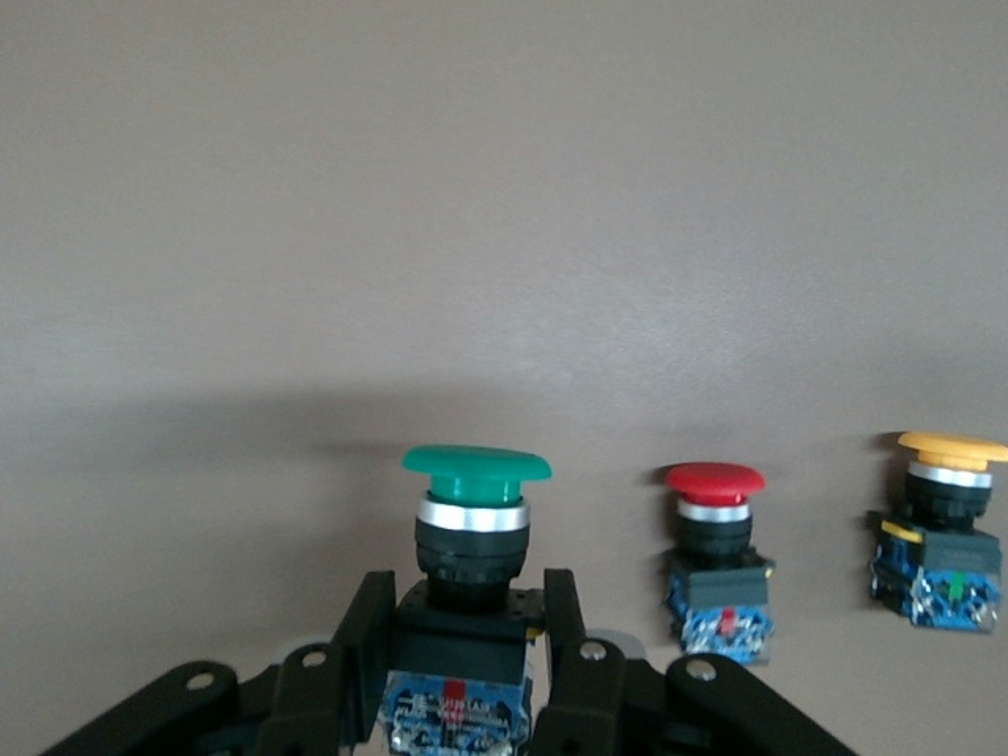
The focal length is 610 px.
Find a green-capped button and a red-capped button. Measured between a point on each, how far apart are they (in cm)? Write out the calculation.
Green-capped button: pixel (470, 476), depth ≈ 14.1 cm
Red-capped button: pixel (712, 484), depth ≈ 23.7 cm
Gap across the image ≈ 9.0 cm
Depth gap = 23.7 − 14.1 = 9.6 cm
Total distance = √(gap across the image² + depth gap²) = √(9.0² + 9.6²) = 13.2 cm
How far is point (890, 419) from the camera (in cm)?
26.8
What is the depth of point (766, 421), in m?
0.266
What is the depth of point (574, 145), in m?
0.261
